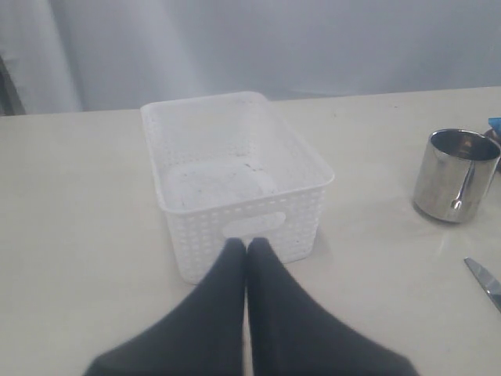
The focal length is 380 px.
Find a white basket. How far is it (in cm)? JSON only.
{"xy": [236, 173], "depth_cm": 48.8}
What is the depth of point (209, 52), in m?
0.803
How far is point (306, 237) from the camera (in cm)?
34.5
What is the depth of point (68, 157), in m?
0.534
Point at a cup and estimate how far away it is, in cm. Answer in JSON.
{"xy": [455, 176], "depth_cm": 37.1}
